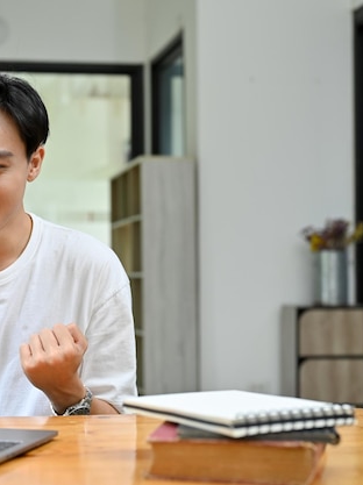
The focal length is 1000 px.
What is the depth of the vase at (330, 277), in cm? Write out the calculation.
Edges: (330, 249), (330, 305)
Real size: about 28.1 cm
Size in pixels = 305 - 249 = 56 px
Distance = focal length * real size / size in pixels = 1000 * 28.1 / 56 = 501.8 cm
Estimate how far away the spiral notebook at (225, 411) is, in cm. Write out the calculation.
Edges: (125, 411), (354, 411)
Real size: about 22.7 cm
Size in pixels = 354 - 125 = 229 px
Distance = focal length * real size / size in pixels = 1000 * 22.7 / 229 = 99.1 cm
